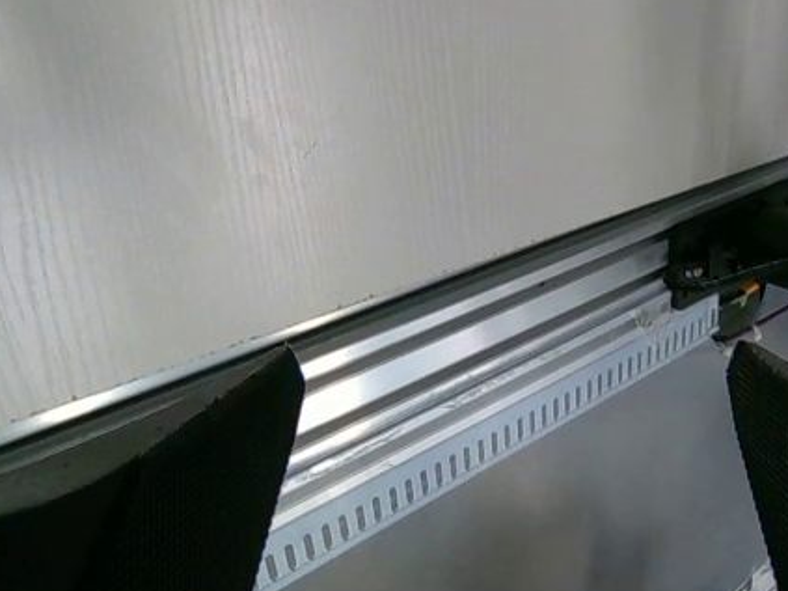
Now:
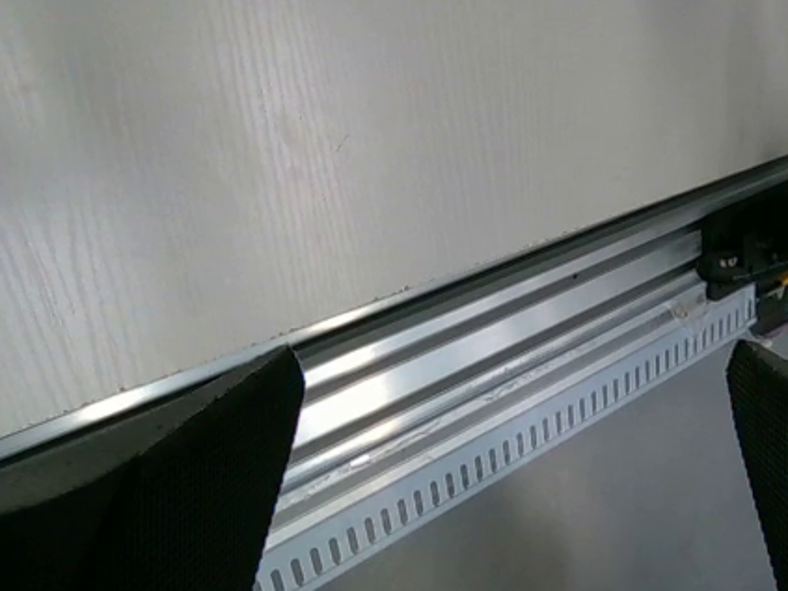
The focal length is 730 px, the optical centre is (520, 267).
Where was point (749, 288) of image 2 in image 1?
[713, 297]
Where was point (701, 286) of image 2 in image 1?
[666, 295]
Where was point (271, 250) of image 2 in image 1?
[233, 258]
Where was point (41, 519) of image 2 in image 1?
on the gripper
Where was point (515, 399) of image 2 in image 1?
[478, 406]
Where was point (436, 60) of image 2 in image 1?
[410, 67]
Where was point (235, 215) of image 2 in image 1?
[197, 221]
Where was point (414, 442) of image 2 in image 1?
[374, 449]
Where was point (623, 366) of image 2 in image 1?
[586, 373]
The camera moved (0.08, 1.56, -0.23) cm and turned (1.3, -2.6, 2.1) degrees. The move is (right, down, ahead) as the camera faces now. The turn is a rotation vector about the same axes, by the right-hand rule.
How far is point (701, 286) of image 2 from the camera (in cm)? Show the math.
Match in image 1: (666, 295)
Lens distortion: small
With the camera's turn undone = (666, 295) rotated by (-1.3, 2.6, -2.1) degrees = (702, 306)
Disparity in y = 306 - 286 = 20 px
Pixels from centre = 306 - 267 = 39 px
Depth = (focal length * move down - pixels from centre * move ahead) / disparity = (730 * 1.56 - 39 * (-0.23)) / 20 = (1138.8 - (-8.97)) / 20 = 1147.77 / 20 = 57.4 cm
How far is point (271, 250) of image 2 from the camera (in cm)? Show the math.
Match in image 1: (233, 258)
Lens distortion: small
With the camera's turn undone = (233, 258) rotated by (-1.3, 2.6, -2.1) degrees = (271, 284)
Disparity in y = 284 - 250 = 34 px
Pixels from centre = 284 - 267 = 17 px
Depth = (focal length * move down - pixels from centre * move ahead) / disparity = (730 * 1.56 - 17 * (-0.23)) / 34 = (1138.8 - (-3.91)) / 34 = 1142.71 / 34 = 33.6 cm
